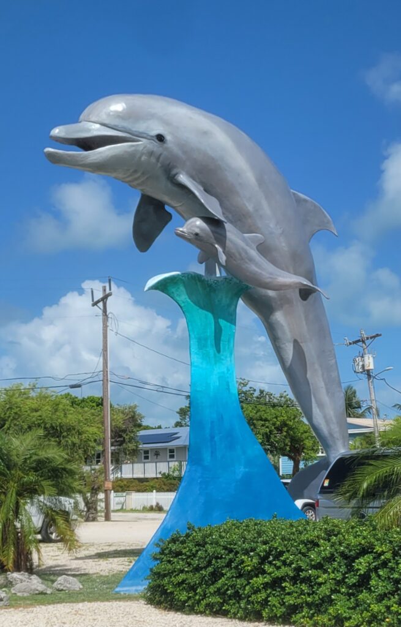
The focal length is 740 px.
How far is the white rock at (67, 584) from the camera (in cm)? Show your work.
Endpoints: (52, 585), (82, 586)
True size ≈ 39.0 cm
Size in pixels = √((82 - 52)² + (586 - 585)²) = 30 px
Distance from the camera = focal length · true size / size in pixels = 740 · 39.0 / 30 = 962.0 cm
